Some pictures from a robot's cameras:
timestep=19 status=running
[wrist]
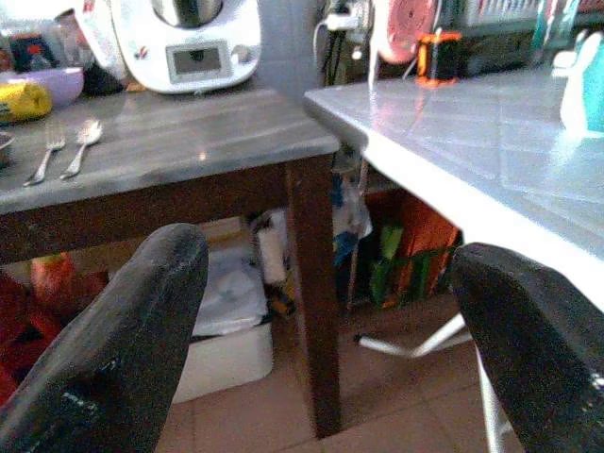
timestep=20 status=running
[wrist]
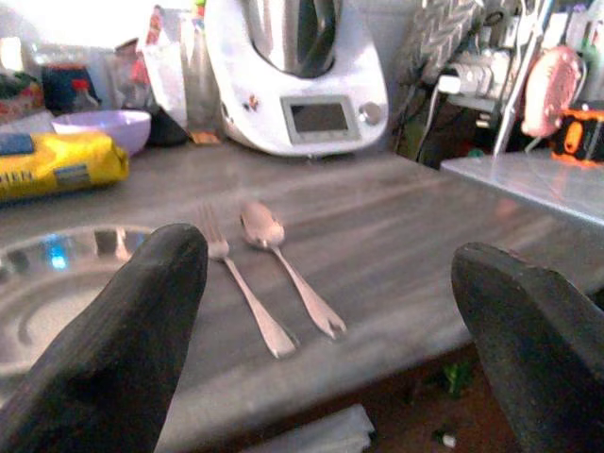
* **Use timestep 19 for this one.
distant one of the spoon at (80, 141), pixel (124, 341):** The spoon at (80, 141)
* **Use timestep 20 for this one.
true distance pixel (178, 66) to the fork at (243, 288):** 554mm
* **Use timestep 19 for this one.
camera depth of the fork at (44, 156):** 484mm
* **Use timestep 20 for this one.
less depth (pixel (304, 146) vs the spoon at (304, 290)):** The spoon at (304, 290)
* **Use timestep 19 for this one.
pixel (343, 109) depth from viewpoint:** 622mm
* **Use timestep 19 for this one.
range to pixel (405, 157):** 432mm
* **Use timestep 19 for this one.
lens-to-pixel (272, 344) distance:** 1004mm
